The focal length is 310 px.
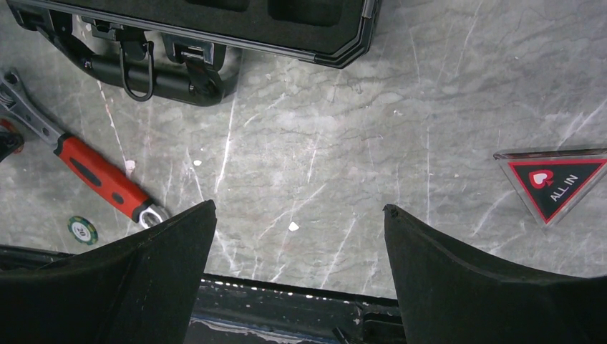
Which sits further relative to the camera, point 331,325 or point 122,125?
point 331,325

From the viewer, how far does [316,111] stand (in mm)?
238

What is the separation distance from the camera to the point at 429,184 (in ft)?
0.782

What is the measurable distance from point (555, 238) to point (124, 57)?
1.153 feet

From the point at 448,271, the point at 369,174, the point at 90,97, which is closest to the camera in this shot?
the point at 448,271

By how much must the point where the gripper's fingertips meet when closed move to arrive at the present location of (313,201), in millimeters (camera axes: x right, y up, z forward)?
(10, -8, 122)

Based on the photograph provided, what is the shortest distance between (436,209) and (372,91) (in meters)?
0.106

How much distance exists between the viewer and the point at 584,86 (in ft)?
0.618

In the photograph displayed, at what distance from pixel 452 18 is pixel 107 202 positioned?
369 millimetres

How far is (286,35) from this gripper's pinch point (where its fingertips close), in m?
0.095

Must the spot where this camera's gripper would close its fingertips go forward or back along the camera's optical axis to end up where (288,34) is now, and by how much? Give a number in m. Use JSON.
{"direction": "forward", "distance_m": 0.020}

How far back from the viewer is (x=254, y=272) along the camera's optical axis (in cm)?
32.5

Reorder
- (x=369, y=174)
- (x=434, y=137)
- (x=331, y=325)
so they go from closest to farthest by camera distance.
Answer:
(x=434, y=137), (x=369, y=174), (x=331, y=325)

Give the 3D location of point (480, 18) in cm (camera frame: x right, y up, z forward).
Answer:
(10.5, 9.3, 18.8)

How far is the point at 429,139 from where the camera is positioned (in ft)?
0.739

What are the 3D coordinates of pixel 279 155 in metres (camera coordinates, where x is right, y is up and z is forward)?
(-0.025, 0.012, 0.262)

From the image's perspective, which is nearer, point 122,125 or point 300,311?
point 122,125

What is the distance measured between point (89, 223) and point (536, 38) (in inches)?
18.00

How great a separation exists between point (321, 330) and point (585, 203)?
0.262m

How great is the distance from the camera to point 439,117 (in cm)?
21.7

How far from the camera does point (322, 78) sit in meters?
0.227

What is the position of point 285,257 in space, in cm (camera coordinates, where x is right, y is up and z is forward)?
(-2.3, -8.6, 30.6)

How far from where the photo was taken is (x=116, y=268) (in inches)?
3.00

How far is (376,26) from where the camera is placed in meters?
0.204

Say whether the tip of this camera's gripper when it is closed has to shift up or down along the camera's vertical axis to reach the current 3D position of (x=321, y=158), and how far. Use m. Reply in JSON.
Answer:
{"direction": "up", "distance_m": 0.028}

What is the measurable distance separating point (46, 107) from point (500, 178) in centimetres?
41.6
